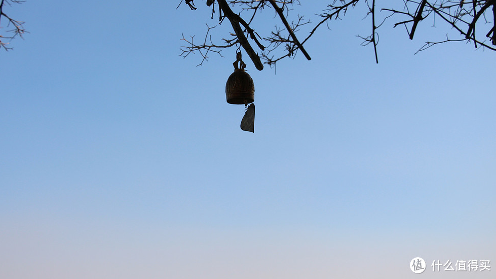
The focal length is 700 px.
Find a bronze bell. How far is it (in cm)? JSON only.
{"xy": [240, 84], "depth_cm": 169.7}
